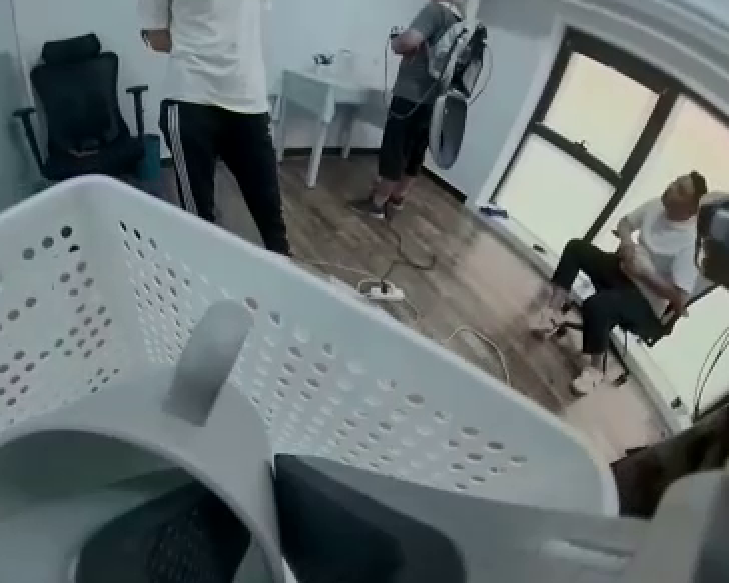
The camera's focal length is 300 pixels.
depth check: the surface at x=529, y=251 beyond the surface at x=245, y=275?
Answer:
Yes
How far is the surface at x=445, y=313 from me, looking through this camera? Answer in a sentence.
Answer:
It's roughly 1.73m from the lens.
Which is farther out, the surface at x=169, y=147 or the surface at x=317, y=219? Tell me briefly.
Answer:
Looks like the surface at x=317, y=219.
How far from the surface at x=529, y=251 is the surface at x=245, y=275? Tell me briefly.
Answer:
Estimated: 2.92m.
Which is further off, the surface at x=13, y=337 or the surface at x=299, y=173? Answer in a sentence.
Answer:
The surface at x=299, y=173 is the more distant one.
